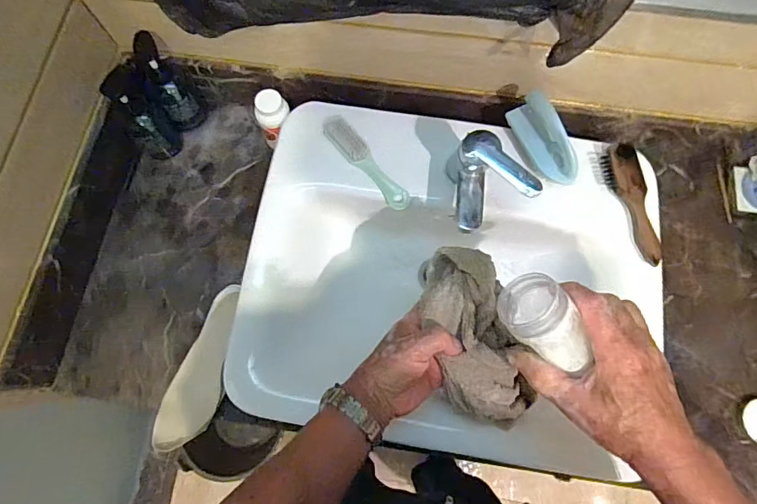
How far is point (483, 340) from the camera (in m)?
0.468
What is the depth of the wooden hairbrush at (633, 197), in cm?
62.3
